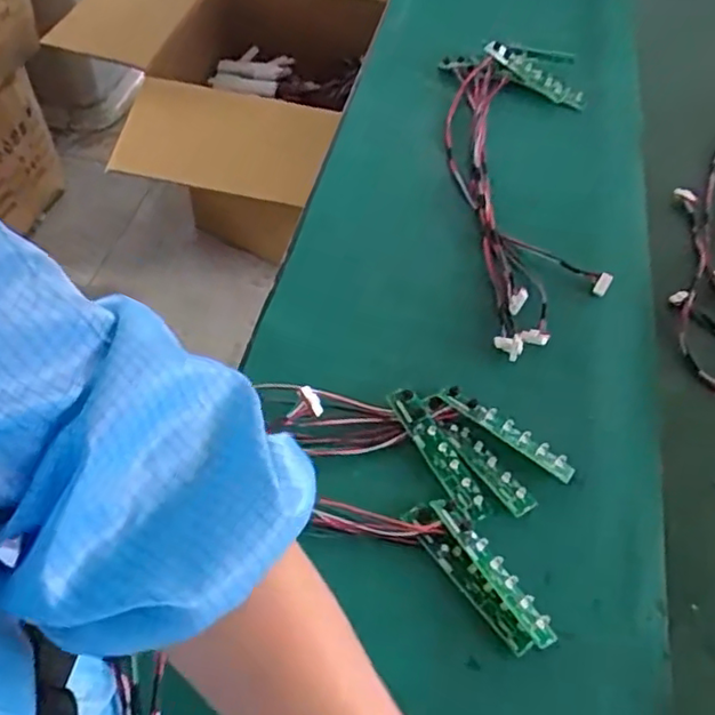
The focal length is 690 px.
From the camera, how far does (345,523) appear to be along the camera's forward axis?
49.5 centimetres

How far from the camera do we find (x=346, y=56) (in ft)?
4.64

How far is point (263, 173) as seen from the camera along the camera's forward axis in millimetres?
1324

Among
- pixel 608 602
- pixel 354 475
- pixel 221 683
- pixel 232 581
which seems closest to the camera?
pixel 232 581

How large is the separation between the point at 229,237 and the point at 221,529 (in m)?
1.41

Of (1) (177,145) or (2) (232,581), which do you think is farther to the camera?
(1) (177,145)

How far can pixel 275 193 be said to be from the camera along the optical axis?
133.9cm

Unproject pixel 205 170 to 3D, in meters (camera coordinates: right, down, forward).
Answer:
(-0.304, -0.372, 1.380)

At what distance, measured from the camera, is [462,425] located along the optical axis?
54.5 centimetres

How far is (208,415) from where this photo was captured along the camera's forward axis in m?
0.27

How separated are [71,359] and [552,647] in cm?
37.7

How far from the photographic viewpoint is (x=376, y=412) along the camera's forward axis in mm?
551

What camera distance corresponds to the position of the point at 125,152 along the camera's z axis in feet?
4.70

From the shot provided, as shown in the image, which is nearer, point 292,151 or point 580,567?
point 580,567

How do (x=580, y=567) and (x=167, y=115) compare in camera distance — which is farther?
(x=167, y=115)

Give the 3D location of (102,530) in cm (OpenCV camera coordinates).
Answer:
(-8.8, 5.9, 23.7)

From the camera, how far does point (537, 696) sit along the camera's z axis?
1.499ft

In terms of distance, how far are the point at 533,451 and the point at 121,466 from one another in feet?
1.22

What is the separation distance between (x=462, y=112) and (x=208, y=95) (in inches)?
25.52

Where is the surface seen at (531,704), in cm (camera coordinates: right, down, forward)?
(11.5, 22.8, 45.6)

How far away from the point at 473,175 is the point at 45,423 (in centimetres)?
58.2

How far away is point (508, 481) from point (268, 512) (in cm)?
31.3

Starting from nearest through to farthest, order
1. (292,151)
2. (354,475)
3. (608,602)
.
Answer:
1. (608,602)
2. (354,475)
3. (292,151)
